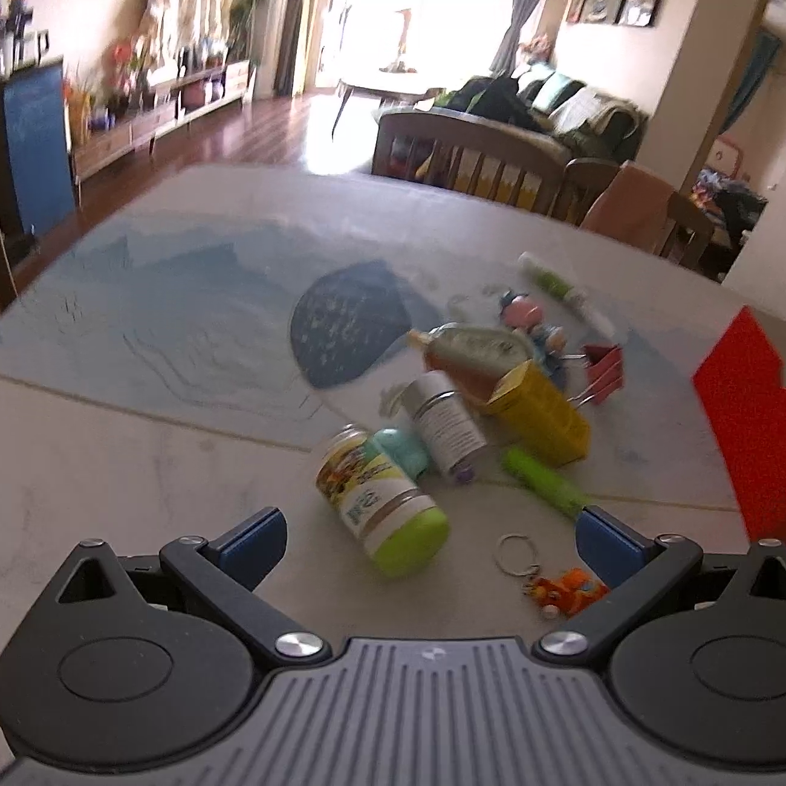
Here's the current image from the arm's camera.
I'm about to grab the green-lidded bottle. How wide is it (millimetres)? Digits only. 42
The green-lidded bottle seen at [386, 499] is how far from the tabletop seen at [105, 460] (millimetres)? Digits only. 189
How far away does the tabletop sit from the point where this was shot (millimetres)? Digits only. 237
Check the length of the green-lidded bottle. Report lengths in millimetres. Digits only. 79
Quick one: depth of the green-lidded bottle (millimetres)? Digits only. 221
